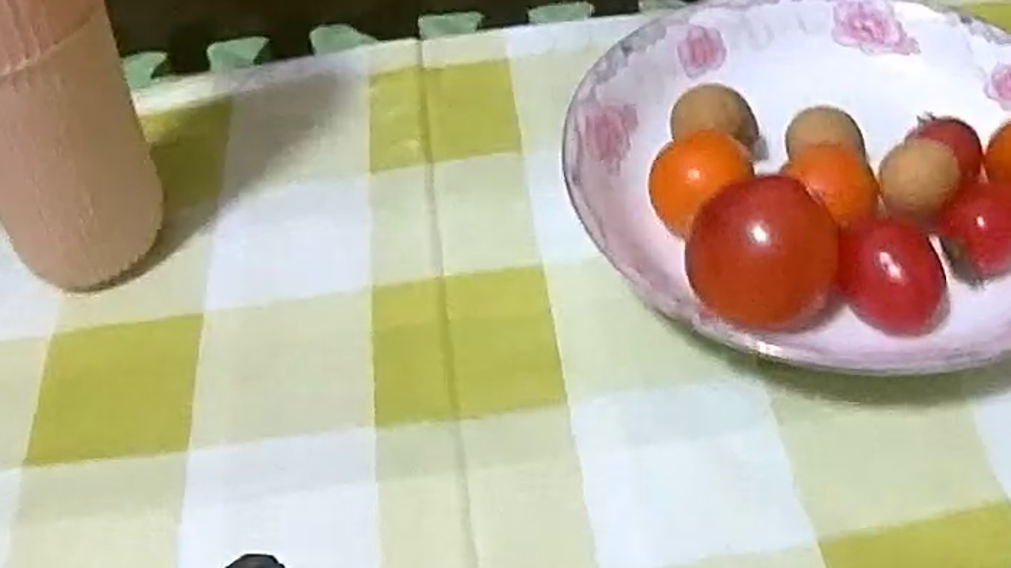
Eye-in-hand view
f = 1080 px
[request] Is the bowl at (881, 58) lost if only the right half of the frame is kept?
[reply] no
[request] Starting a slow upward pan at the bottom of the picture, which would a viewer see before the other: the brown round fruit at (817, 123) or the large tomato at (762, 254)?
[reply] the large tomato
